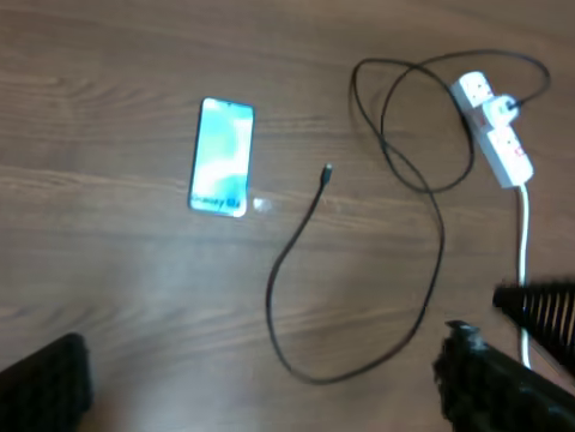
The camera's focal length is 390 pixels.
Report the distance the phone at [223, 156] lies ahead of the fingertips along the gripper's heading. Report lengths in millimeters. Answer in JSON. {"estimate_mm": 437}
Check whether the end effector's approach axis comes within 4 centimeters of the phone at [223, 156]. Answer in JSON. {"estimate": false}
